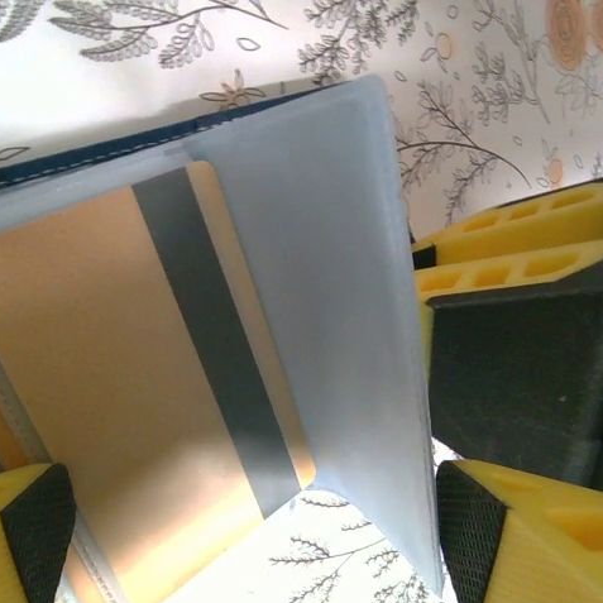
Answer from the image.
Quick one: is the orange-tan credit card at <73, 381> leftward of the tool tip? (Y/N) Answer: Y
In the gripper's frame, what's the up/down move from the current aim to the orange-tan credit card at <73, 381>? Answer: 1.6 cm up
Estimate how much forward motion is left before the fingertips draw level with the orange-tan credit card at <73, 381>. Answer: ~1.1 cm
